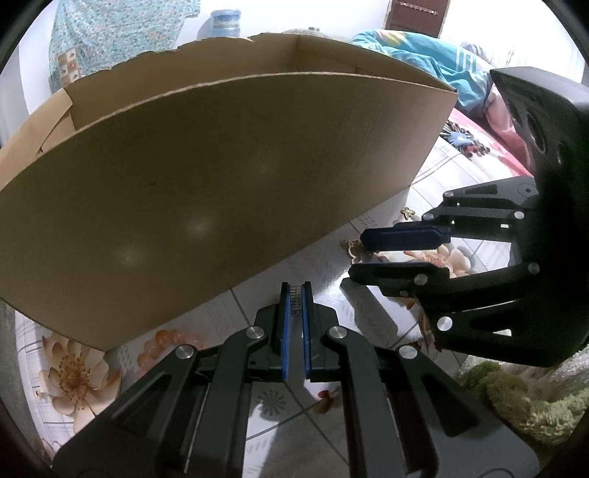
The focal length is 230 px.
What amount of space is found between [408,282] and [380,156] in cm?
7.0

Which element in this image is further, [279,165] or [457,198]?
[457,198]

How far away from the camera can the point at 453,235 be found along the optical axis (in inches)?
4.46

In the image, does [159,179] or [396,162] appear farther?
[396,162]

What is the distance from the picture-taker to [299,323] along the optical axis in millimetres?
123

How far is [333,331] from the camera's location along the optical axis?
0.255 feet

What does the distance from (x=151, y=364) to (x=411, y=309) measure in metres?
0.164

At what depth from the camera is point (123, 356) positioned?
88mm

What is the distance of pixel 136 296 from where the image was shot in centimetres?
7.3

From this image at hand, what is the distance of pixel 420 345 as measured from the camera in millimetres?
115

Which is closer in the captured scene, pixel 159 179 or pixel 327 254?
pixel 159 179

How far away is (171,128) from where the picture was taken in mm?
40

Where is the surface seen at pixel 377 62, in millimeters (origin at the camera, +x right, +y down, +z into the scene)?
(80, -169, 164)

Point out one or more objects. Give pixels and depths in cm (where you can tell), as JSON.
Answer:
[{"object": "floral sheet", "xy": [74, 368]}, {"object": "gold ornament", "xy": [352, 251], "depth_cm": 15.3}]

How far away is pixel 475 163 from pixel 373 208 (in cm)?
24.4

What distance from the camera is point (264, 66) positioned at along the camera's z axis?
224 mm

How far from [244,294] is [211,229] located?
0.062 metres

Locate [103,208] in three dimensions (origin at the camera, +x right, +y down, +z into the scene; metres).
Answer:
(-0.048, -0.006, 0.041)
